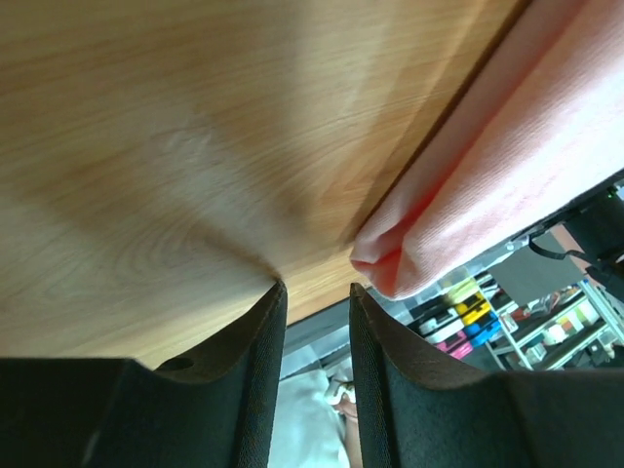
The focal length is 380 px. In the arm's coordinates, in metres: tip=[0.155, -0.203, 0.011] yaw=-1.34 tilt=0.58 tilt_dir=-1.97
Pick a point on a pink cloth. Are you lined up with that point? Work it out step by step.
Pink cloth: pixel (531, 136)
Where the gripper would land: (306, 271)
Offset right in the picture ≈ 0.040 m
Offset up in the picture ≈ 0.088 m
Picture right, in the arm's axes = (cos(yaw), sin(yaw)) = (cos(-1.34), sin(-1.34)) = (0.229, -0.973)
Picture up, in the arm's axes = (-sin(yaw), cos(yaw)) = (0.973, 0.229)
Move = offset right · picture right + offset up · picture up = 0.040 · (0.229, -0.973) + 0.088 · (0.973, 0.229) = (0.095, -0.019) m
New position = tip + move = (0.155, -0.203) + (0.095, -0.019) = (0.250, -0.222) m
Distance to move = √(0.095² + (-0.019)²) = 0.097 m
Lined up (within 0.02 m)? 0.097 ≥ 0.02, so no
